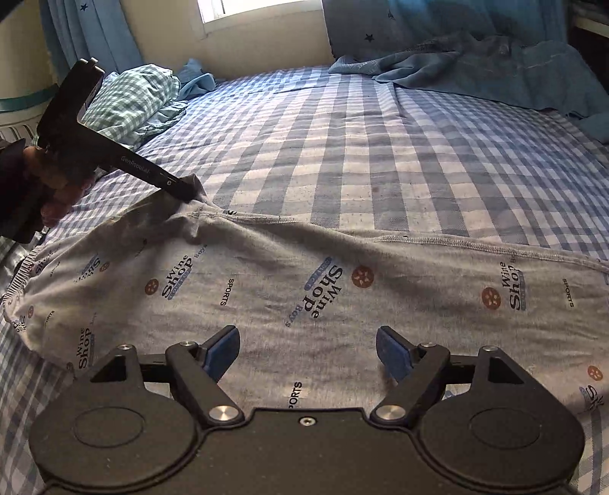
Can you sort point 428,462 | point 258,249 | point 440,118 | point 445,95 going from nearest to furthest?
point 428,462 → point 258,249 → point 440,118 → point 445,95

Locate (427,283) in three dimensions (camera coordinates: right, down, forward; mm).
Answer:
(92, 16, 207)

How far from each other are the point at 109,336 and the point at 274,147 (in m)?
0.34

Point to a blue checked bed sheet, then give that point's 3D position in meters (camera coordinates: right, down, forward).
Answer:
(380,152), at (0.099, -0.150, 0.358)

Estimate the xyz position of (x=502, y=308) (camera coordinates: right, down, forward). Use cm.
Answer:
(15.0, 3.5, 18.0)

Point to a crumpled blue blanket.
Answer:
[495, 64]

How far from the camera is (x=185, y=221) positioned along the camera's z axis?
261 mm

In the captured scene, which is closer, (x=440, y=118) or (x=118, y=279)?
(x=118, y=279)

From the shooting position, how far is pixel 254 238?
0.775 ft

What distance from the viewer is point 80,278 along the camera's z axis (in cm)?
24.6

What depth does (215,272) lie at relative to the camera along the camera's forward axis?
230mm

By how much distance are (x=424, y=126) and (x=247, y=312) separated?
1.339 feet

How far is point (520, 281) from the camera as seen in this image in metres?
0.19

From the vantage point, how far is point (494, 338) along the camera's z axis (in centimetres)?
16.7

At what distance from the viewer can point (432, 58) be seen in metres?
0.59

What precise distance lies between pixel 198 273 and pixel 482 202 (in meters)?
0.30

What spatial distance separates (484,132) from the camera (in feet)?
1.26

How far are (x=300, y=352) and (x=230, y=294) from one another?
72 mm

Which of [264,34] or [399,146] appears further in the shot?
[264,34]
